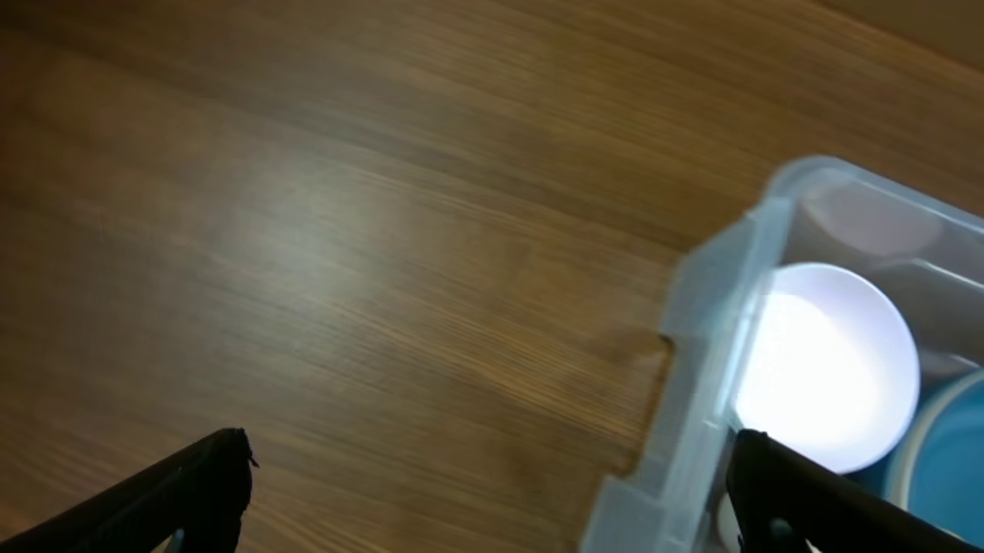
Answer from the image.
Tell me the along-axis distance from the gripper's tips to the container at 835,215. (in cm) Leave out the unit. 17.9
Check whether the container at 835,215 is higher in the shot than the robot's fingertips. yes
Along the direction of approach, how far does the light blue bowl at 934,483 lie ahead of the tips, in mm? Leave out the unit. 162
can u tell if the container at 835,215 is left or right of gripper right
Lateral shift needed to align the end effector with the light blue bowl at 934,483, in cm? 28.9 right
